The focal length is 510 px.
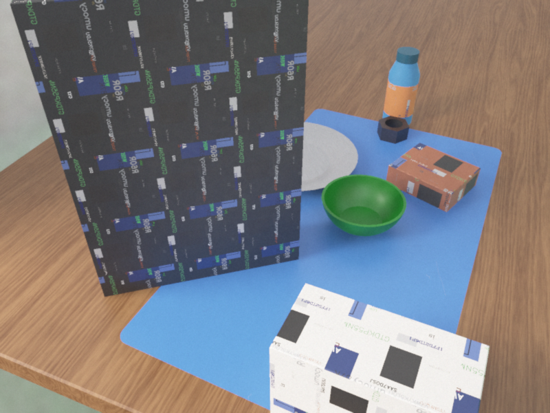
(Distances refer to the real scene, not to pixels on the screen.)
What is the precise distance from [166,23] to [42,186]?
1.221ft

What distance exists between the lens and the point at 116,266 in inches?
18.74

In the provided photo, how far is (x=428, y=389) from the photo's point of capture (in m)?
0.321

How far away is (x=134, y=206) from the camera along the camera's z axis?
44.0 cm

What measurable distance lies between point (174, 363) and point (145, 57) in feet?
0.834

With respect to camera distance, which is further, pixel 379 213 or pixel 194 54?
pixel 379 213

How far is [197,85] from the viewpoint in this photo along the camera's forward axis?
1.268ft

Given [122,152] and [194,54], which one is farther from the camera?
[122,152]

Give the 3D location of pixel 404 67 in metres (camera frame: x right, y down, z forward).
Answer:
(0.178, -0.191, 0.698)

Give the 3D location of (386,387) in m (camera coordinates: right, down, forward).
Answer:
(0.071, 0.115, 0.322)

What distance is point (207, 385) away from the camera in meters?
0.424

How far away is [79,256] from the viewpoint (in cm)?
54.2

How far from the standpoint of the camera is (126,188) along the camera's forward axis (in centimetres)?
42.6

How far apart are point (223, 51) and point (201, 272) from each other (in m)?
0.228

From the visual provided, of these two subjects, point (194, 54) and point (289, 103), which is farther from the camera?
point (289, 103)

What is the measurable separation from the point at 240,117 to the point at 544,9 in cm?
104.8

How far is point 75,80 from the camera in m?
0.360
